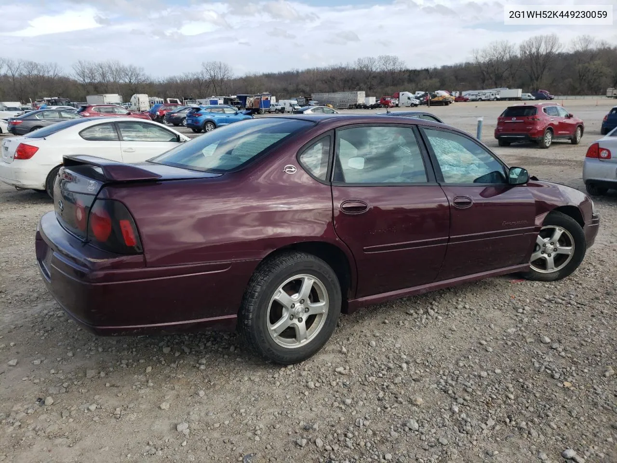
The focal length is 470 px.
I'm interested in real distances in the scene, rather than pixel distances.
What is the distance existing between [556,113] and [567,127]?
2.31 ft

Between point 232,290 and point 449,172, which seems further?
point 449,172

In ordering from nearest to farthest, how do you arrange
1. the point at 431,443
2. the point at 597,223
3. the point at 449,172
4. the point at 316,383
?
the point at 431,443 < the point at 316,383 < the point at 449,172 < the point at 597,223

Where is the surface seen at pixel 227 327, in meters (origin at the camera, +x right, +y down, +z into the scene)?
(-0.48, 0.57, 2.79)

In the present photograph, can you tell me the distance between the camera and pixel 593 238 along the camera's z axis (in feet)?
15.7

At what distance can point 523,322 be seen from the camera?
3.71 m

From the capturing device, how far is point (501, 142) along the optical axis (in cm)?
1811

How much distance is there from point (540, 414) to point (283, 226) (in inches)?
70.2

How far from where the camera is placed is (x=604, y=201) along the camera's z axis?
8.21m

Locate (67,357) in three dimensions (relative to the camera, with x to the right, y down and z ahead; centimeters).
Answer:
(-160, 84, 315)

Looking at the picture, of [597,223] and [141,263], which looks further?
[597,223]

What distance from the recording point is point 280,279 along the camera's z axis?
283 cm

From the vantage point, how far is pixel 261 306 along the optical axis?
9.20 ft

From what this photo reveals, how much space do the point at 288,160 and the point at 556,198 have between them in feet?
9.05

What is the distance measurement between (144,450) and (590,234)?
4445mm

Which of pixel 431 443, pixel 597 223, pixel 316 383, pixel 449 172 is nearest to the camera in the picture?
pixel 431 443

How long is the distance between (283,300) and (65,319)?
1.92 m

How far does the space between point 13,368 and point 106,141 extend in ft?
20.2

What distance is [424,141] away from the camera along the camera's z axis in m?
3.61

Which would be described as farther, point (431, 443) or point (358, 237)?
point (358, 237)

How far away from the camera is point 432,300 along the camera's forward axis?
4125 mm

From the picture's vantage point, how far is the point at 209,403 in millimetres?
2703

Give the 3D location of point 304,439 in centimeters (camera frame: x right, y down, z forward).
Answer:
(-2, 107, 244)
